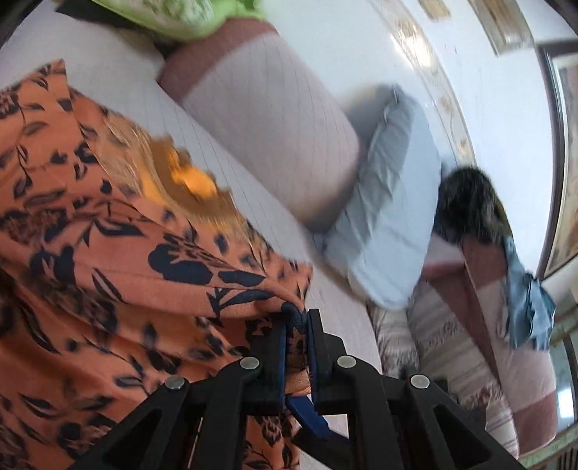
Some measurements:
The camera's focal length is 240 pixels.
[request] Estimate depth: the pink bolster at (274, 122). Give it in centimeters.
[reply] 43.3 centimeters
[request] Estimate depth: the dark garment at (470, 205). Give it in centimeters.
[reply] 67.2 centimeters
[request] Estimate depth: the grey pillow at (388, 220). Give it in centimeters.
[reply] 46.4 centimeters
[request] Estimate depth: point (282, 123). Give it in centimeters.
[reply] 43.8 centimeters
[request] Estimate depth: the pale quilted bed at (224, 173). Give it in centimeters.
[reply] 38.9 centimeters
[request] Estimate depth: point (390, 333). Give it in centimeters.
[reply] 59.5 centimeters
